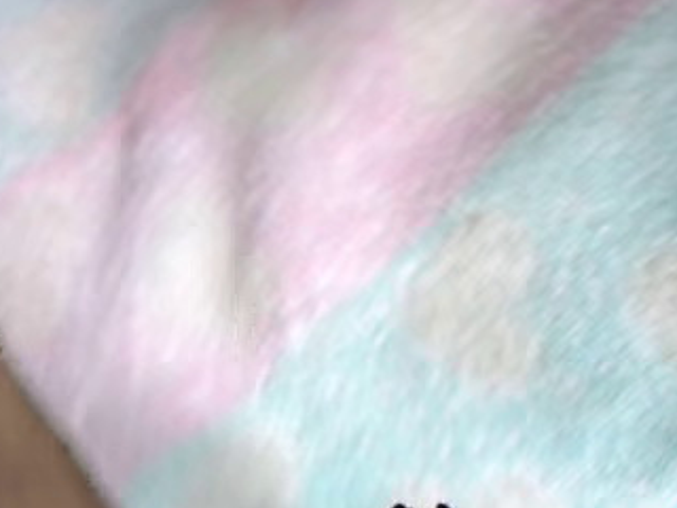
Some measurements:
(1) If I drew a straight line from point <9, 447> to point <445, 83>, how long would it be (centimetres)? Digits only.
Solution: 12.6
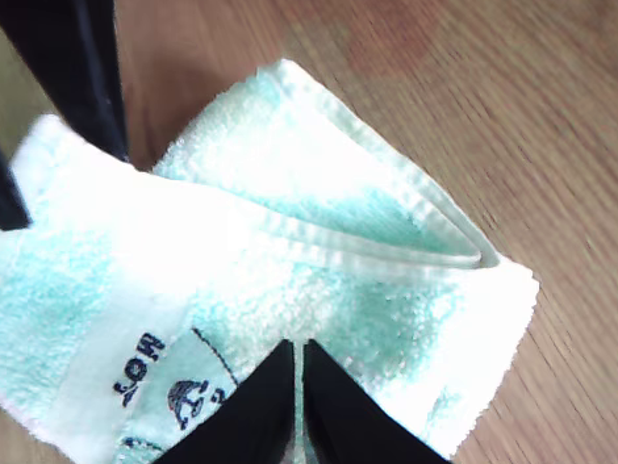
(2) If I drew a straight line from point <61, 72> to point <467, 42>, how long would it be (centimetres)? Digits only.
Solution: 13.4
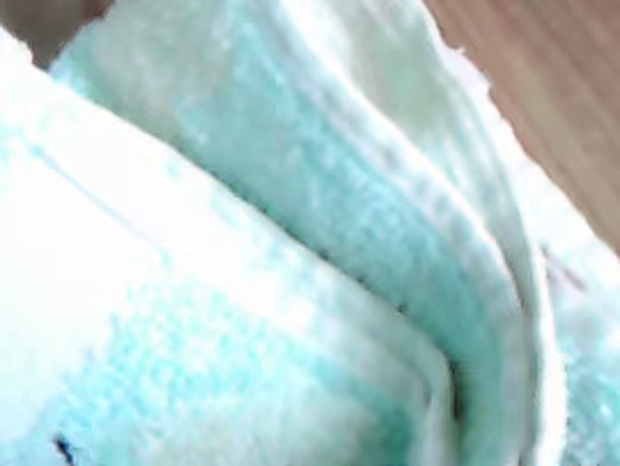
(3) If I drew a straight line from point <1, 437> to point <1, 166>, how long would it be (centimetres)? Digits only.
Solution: 3.3
